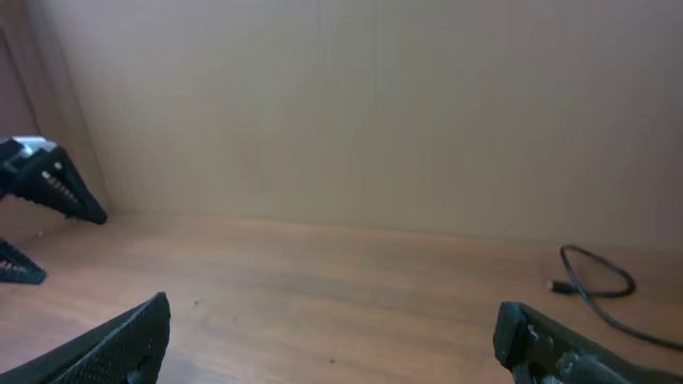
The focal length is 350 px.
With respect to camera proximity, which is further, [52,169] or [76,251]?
[76,251]

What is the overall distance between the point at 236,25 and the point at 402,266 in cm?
53.8

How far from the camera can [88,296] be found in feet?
1.811

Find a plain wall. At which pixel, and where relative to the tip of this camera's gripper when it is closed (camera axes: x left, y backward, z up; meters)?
(352, 107), offset (-0.027, -0.529, 0.186)

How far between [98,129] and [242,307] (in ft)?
2.452

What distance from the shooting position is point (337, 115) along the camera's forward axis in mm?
641

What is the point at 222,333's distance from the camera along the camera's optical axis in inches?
17.21

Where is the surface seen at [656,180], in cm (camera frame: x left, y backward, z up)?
(-44.7, -48.0, 1.5)

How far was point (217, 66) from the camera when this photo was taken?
705 mm

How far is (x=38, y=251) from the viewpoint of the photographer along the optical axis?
748 millimetres

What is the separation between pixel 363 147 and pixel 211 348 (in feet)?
1.327

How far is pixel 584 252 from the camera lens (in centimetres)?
52.1

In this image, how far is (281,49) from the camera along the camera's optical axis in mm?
638

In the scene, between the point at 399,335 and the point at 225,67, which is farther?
the point at 225,67

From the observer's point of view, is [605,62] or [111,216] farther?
[111,216]

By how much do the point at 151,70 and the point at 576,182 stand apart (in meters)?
0.869

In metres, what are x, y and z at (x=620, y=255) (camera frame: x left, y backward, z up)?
(-0.420, -0.509, -0.095)

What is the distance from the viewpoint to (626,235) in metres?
0.516
